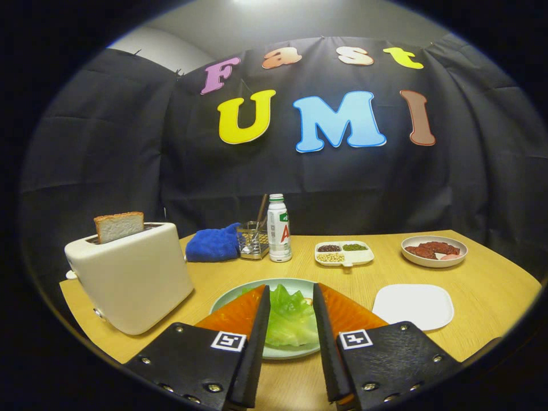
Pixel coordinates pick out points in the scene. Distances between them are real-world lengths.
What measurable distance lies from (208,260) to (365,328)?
0.494 m

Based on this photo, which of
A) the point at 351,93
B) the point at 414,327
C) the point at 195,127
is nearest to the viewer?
the point at 414,327

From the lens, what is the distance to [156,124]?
2.923 feet

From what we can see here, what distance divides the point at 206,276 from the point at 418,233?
0.782 metres

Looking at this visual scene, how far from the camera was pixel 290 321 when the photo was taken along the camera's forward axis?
202mm

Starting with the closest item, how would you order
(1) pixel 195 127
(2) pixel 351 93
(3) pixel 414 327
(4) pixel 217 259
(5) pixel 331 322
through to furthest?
(3) pixel 414 327, (5) pixel 331 322, (4) pixel 217 259, (2) pixel 351 93, (1) pixel 195 127

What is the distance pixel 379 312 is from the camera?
0.217 meters

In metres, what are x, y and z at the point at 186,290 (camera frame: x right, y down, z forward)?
(-0.170, 0.179, 0.291)

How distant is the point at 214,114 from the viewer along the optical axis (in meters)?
0.834

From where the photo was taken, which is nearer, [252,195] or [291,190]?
[291,190]

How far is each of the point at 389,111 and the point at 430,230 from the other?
2.005 feet

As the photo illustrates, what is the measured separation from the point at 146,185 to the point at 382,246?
1.185 m

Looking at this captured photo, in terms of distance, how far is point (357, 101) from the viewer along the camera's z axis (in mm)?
597

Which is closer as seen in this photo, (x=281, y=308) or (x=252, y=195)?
(x=281, y=308)

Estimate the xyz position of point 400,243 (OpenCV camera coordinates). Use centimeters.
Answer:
(43.2, 14.7, 52.4)

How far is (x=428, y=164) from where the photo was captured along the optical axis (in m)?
0.556

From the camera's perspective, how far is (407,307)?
0.677 ft

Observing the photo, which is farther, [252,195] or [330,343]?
[252,195]

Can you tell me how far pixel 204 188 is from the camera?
87.8 centimetres

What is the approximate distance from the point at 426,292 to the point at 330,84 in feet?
2.963

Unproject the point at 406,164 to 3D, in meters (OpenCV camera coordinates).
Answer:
(0.512, -0.193, 0.585)

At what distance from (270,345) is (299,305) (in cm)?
8.5

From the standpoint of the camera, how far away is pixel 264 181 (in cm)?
77.1
